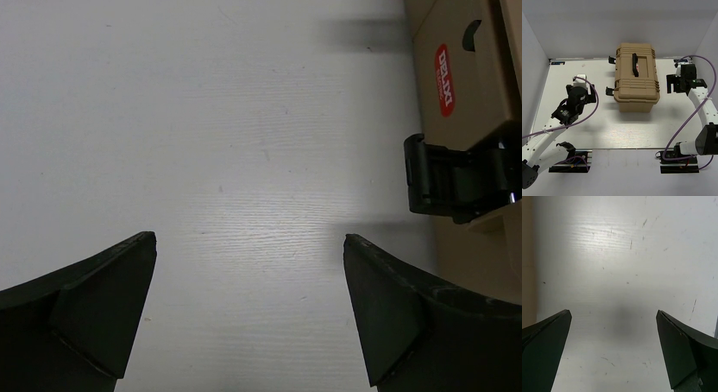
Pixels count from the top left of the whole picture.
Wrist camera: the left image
**How far does the case @ (461, 78) lie from the point of view of this shot?**
Around 11.7 inches.

**Give me the depth of the spot at pixel (242, 39).**
Looks like 17.1 inches.

**Which one is closer up, the spot at pixel (134, 391) or the spot at pixel (214, 165)?**
the spot at pixel (134, 391)

**Looking at this photo, what's the depth of the spot at pixel (32, 123)?**
It's roughly 15.8 inches from the lens.

**Find the distance between the spot at pixel (355, 55) and the camera.**
I'd estimate 16.8 inches.

**Between the case @ (461, 78) and the spot at pixel (242, 39), what's the distance?**
My estimate is 10.3 inches.

